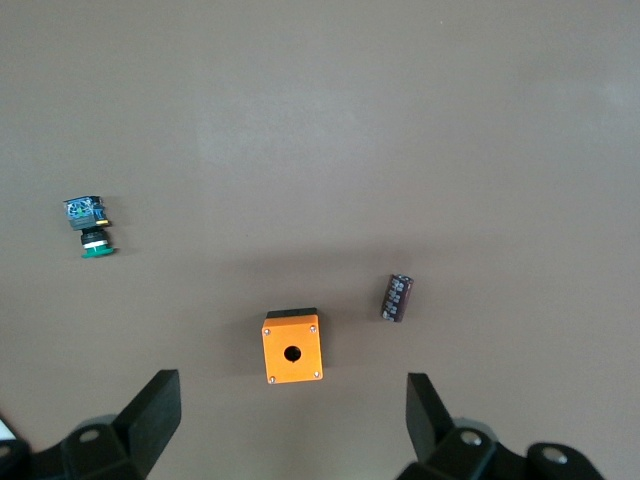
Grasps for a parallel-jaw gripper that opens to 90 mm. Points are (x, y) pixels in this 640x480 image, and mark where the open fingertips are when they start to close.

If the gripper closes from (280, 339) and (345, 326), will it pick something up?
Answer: No

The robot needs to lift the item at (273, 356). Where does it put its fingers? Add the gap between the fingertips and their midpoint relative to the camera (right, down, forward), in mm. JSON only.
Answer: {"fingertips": [[260, 346], [326, 340]], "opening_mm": 90, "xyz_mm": [-39, 140, 529]}

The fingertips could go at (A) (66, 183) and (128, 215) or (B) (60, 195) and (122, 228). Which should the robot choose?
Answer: B

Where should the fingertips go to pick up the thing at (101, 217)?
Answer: [[67, 236], [126, 218]]

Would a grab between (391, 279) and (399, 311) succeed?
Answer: No

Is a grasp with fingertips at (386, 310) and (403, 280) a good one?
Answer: No

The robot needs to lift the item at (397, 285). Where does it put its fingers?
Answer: [[379, 291], [411, 299]]

